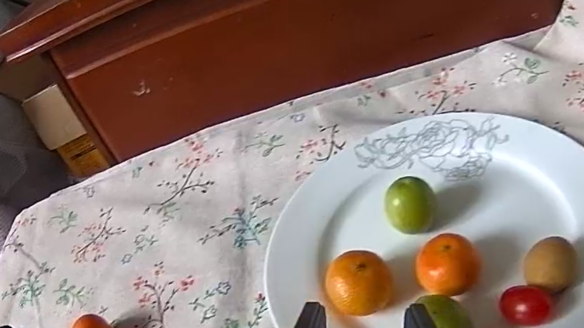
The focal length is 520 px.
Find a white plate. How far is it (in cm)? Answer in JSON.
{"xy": [514, 182], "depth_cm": 30.5}
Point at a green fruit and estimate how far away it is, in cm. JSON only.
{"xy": [410, 198], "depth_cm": 28.2}
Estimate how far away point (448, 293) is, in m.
0.25
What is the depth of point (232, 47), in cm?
37.5
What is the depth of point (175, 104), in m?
0.40
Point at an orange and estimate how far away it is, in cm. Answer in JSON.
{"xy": [356, 283], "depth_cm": 25.5}
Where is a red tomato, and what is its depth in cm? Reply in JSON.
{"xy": [526, 305], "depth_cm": 22.9}
